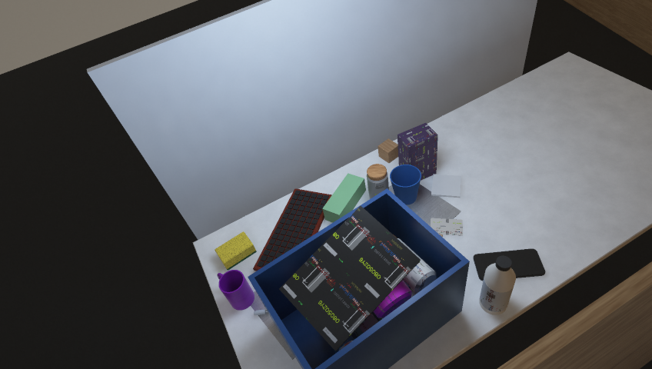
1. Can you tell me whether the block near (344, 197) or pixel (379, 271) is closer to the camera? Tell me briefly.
Should be pixel (379, 271).
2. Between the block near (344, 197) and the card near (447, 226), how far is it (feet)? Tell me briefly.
They're about 1.0 feet apart.
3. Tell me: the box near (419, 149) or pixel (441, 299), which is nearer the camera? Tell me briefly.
Pixel (441, 299) sits closer.
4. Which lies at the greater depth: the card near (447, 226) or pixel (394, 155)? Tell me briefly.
Farther: pixel (394, 155)
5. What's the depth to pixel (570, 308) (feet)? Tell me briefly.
It's 6.1 feet away.
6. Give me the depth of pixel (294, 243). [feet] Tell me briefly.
Roughly 3.9 feet from the viewpoint.
